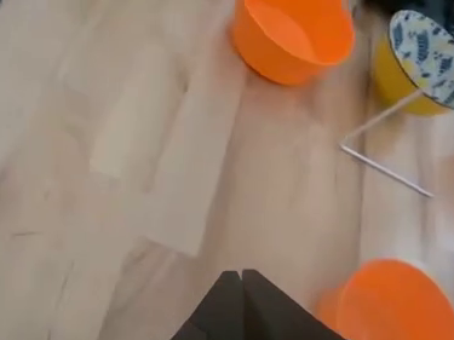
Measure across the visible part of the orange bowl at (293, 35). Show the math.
Actual span ≈ 11.5 cm
Edge pixels: (233, 42), (354, 42)
Apparent span = 354 - 233 = 121 px
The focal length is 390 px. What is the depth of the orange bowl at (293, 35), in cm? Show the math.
Depth = focal length · actual span / apparent span = 390 · 11.5 / 121 = 37.1 cm
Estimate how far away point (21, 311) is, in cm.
21.6
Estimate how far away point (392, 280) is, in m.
0.295
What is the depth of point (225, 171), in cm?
30.7
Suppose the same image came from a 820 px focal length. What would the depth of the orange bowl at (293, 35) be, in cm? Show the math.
Depth = focal length · actual span / apparent span = 820 · 11.5 / 121 = 77.9 cm
